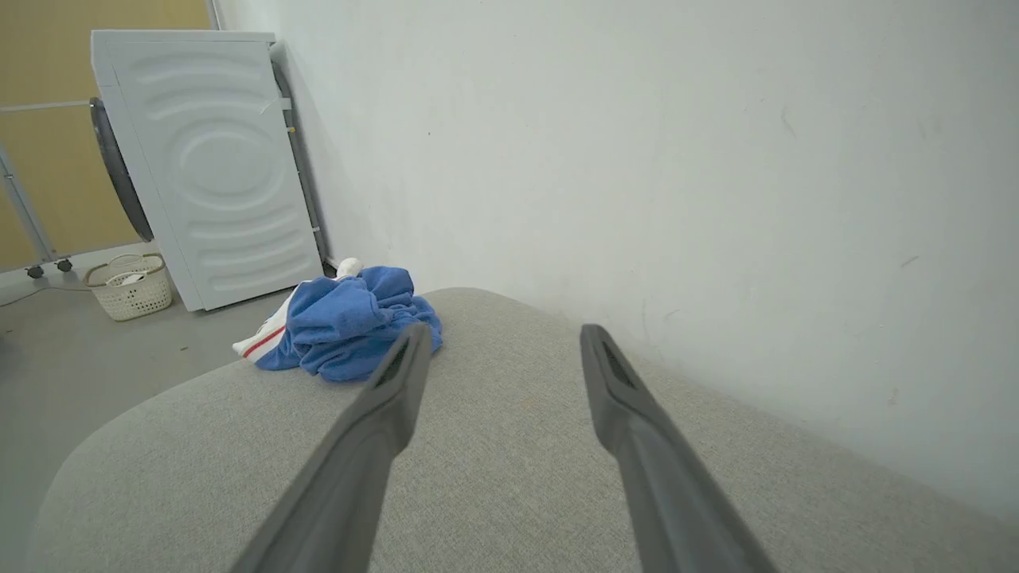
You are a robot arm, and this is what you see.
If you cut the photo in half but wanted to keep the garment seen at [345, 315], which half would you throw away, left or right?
Right
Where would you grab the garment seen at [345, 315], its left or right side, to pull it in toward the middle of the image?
Right
